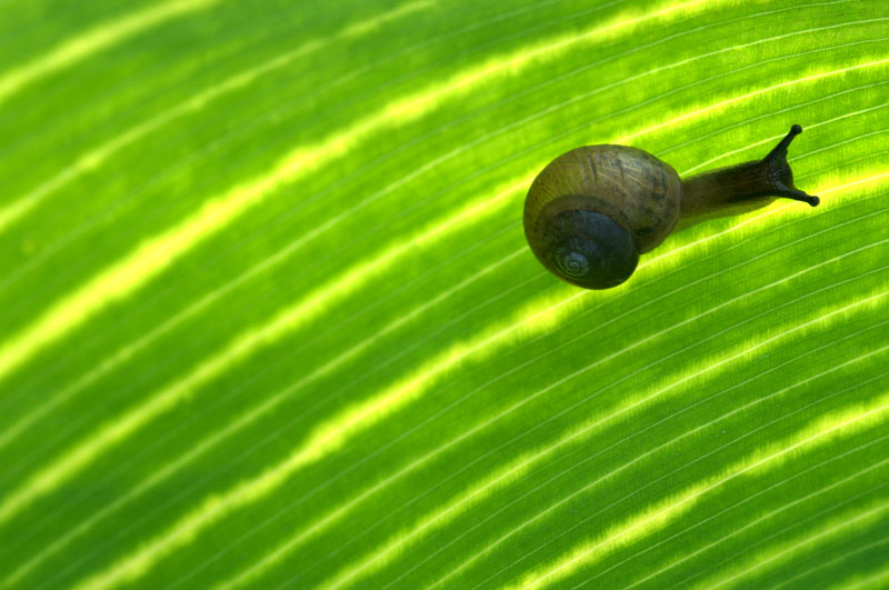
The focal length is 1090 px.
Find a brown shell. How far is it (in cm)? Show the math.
Location: (610, 191)
Opposite edges: (532, 183), (681, 198)
Size in pixels = √((681 − 532)² + (198 − 183)²) = 150 px
Physical size ≈ 1.2 cm
Distance from the camera = focal length × physical size ÷ size in pixels = 1090 × 1.2 ÷ 150 = 8.7 cm
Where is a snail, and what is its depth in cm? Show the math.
Location: (637, 207)
Opposite edges: (526, 231), (790, 171)
Size in pixels = √((790 − 526)² + (231 − 171)²) = 271 px
Physical size ≈ 2.1 cm
Distance from the camera = focal length × physical size ÷ size in pixels = 1090 × 2.1 ÷ 271 = 8.4 cm
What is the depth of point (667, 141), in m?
0.094
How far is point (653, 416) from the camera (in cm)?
9.4
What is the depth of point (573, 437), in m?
0.093
